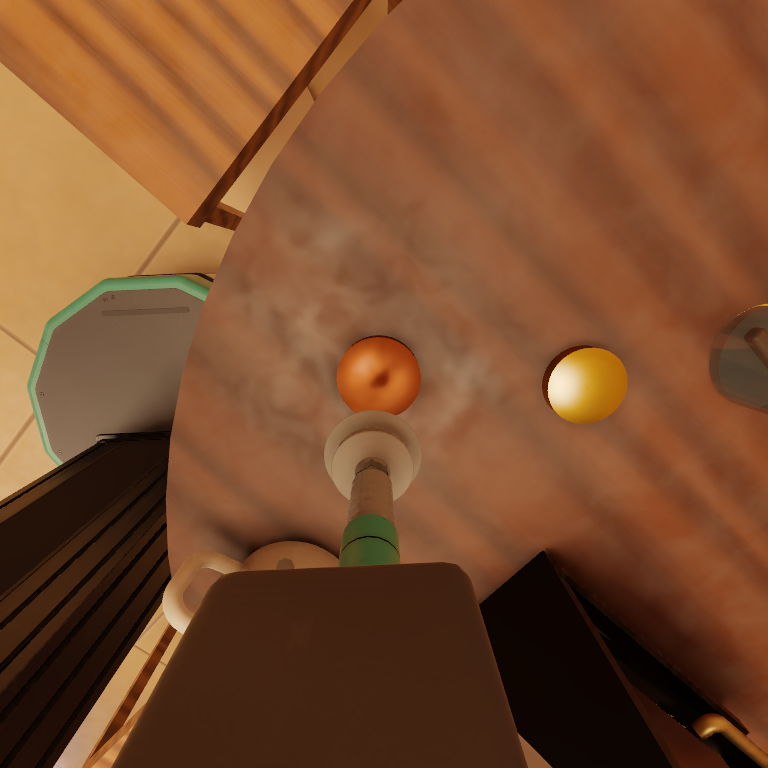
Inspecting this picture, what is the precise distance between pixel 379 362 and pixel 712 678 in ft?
1.286

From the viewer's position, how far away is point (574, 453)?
11.52 inches

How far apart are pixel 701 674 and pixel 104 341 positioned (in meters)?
0.977

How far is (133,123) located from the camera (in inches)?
18.55

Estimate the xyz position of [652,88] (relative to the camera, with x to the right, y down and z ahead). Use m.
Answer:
(0.157, -0.173, 0.238)

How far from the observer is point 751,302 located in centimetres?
26.7

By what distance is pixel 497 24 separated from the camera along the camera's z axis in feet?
0.758

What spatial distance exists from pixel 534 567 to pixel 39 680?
0.429 meters

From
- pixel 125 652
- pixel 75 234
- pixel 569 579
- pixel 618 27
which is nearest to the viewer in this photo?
pixel 618 27

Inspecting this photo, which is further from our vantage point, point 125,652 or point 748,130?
point 125,652

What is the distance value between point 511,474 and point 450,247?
0.544ft

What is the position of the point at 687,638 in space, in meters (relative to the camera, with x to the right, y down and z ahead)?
(0.248, 0.208, 0.332)

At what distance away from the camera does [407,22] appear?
231 millimetres

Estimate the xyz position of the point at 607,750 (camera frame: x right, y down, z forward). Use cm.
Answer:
(10.7, 17.6, 19.5)

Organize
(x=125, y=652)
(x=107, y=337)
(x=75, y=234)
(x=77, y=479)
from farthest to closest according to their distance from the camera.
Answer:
(x=75, y=234) > (x=107, y=337) > (x=77, y=479) > (x=125, y=652)

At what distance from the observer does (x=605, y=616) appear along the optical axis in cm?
30.6

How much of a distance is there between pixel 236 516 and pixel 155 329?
609mm

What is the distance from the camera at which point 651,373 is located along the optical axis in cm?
27.8

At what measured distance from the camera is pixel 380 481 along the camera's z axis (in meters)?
0.152

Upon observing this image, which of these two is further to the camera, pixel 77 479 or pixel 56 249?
pixel 56 249

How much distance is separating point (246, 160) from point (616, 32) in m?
0.419

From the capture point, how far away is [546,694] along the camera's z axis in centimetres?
23.5

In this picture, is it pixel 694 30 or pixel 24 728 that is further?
pixel 24 728
